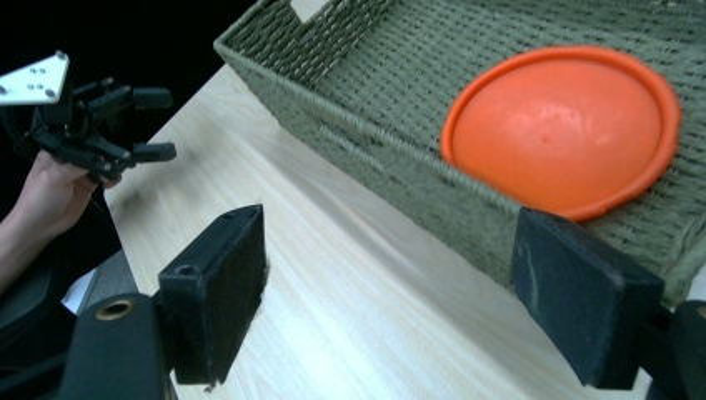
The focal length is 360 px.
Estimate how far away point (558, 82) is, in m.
0.273
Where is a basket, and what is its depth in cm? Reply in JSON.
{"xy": [357, 74], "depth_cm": 41.3}
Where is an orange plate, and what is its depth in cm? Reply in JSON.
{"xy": [560, 132], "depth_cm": 25.8}
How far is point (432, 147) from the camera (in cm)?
31.8
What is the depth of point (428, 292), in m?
0.263
